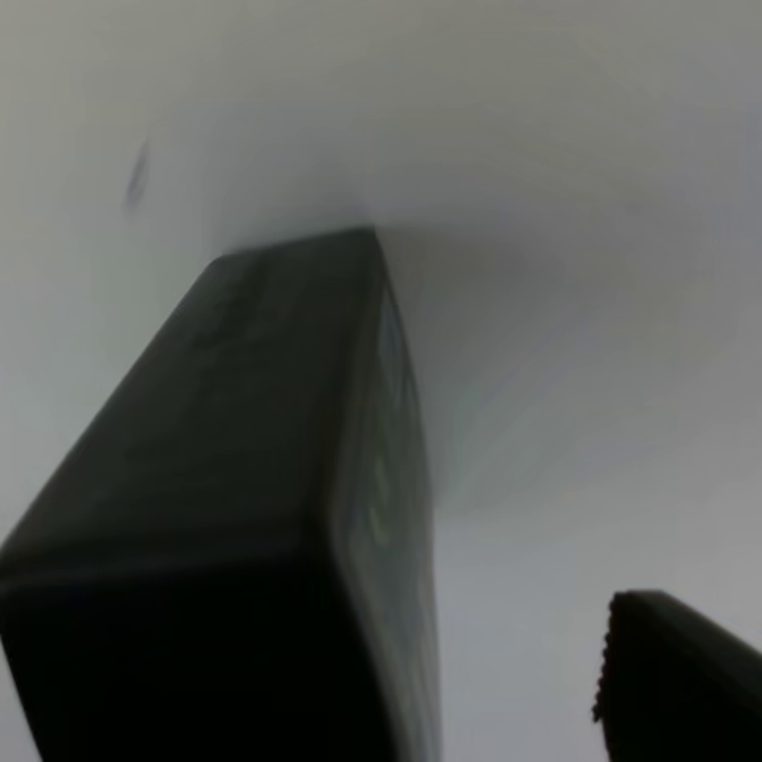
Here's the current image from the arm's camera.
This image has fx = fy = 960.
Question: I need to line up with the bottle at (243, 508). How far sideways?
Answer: Left by 0.7 cm

